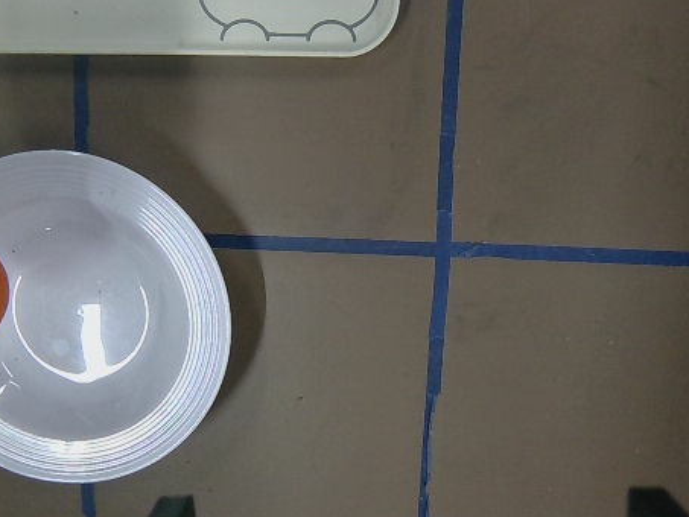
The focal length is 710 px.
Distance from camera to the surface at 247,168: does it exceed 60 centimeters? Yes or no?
no

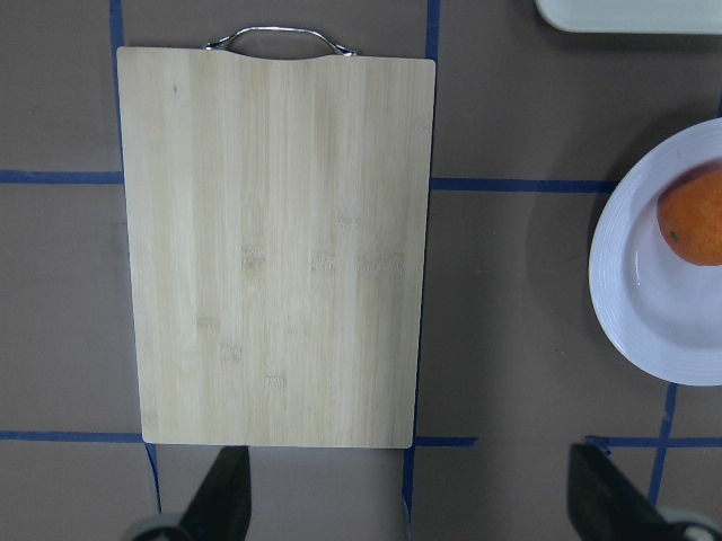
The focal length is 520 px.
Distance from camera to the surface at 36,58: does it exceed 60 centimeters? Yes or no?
no

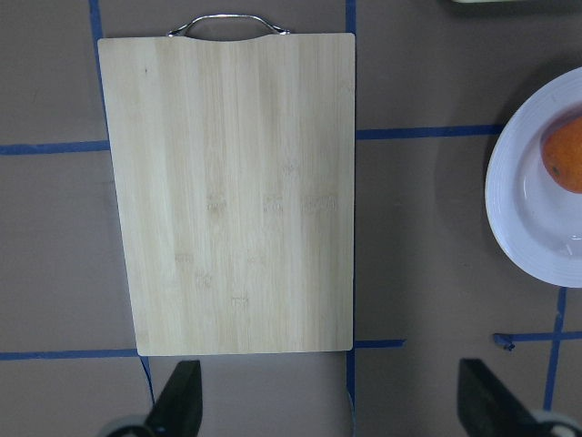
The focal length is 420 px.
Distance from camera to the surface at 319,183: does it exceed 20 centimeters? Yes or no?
yes

